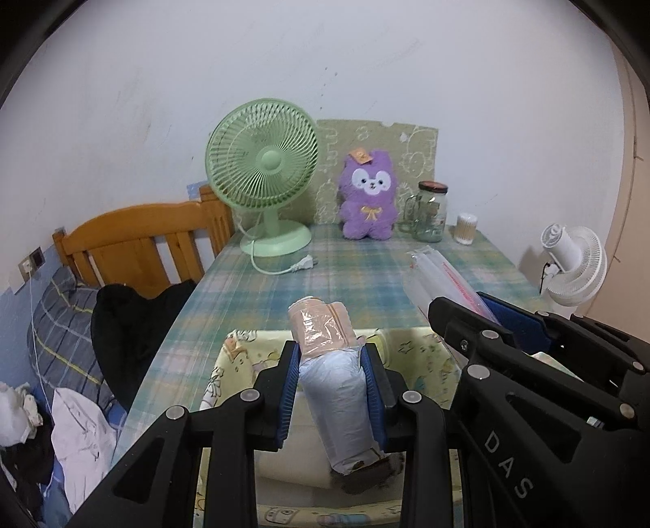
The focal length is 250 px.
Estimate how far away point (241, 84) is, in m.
0.45
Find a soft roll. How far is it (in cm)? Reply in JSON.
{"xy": [336, 390], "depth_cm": 10.3}
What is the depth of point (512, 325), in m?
0.10
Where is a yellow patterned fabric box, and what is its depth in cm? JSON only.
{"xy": [240, 353], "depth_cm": 21.0}
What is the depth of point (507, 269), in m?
0.47
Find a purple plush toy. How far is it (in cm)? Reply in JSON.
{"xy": [367, 195], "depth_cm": 53.5}
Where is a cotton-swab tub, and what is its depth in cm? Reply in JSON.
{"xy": [465, 229], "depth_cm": 55.2}
